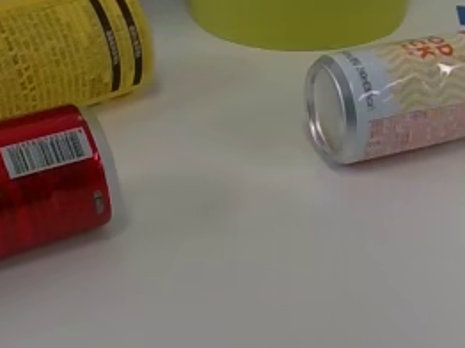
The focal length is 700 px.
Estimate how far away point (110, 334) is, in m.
0.254
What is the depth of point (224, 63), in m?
0.433
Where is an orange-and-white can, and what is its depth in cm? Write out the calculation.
Pixel: (348, 107)
Edges: (434, 36), (454, 139)
Size in the image = √((454 - 434)² + (139 - 36)²) = 105 px
Physical size ≈ 5.0 cm
Distance from the camera = focal length × physical size / size in the image = 700 × 5.0 / 105 = 33.3 cm
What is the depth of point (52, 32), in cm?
34.0
